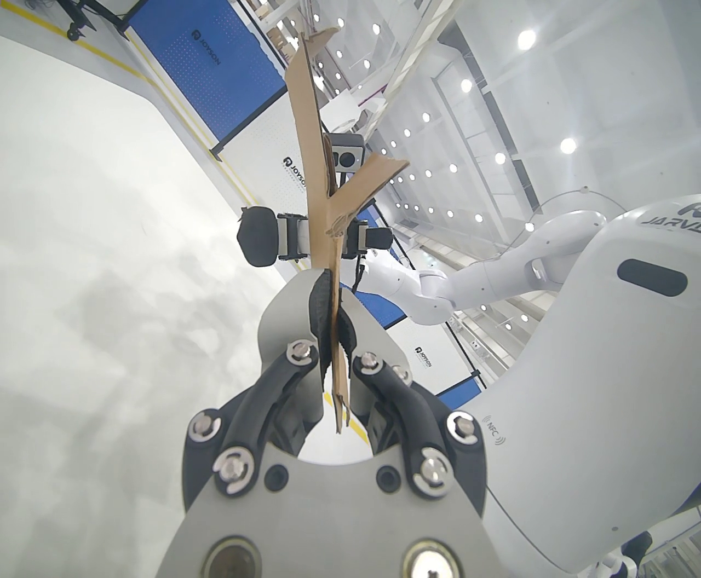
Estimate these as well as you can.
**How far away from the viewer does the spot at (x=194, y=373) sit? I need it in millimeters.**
approximately 282 millimeters

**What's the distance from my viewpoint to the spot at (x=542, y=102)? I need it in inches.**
approximately 142.2 inches

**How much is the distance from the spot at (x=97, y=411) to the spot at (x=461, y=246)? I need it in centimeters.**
approximately 782.8 centimeters

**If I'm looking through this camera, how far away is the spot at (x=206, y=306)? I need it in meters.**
approximately 0.363 meters

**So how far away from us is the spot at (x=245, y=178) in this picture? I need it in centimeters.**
approximately 294.6 centimeters

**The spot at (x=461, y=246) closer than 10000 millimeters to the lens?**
yes

